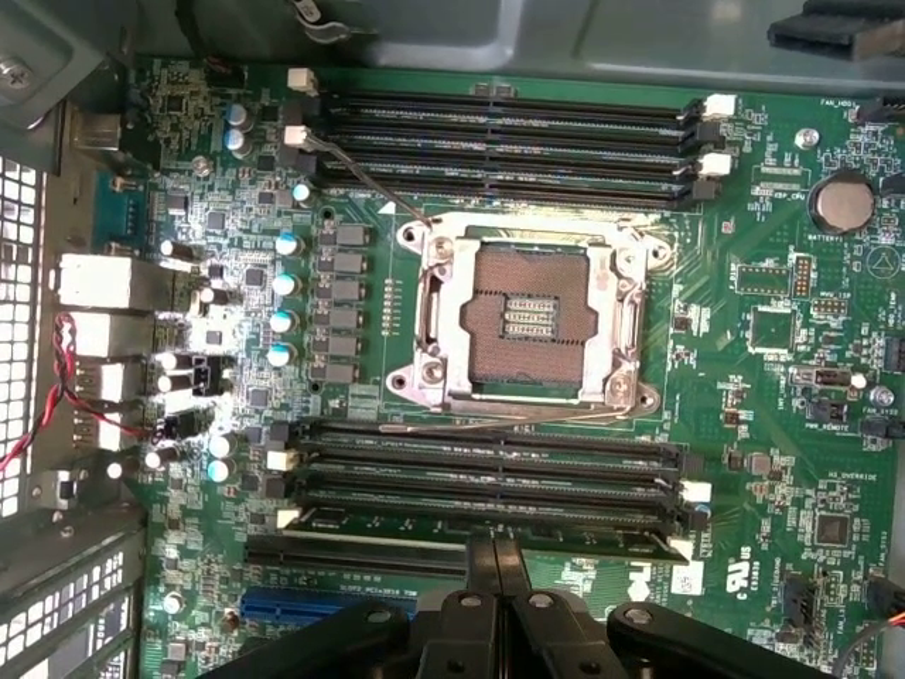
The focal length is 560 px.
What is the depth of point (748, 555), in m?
0.211
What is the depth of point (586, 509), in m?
0.211
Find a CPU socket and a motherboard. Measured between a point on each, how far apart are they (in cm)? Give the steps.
CPU socket: pixel (529, 314), depth ≈ 21.1 cm
Motherboard: pixel (586, 321), depth ≈ 20.9 cm
Difference across the image ≈ 2.1 cm
Depth difference = 21.1 - 20.9 = 0.2 cm
Distance = √(difference across the image² + depth difference²) = √(2.1² + 0.2²) = 2.1 cm
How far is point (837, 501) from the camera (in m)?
0.210
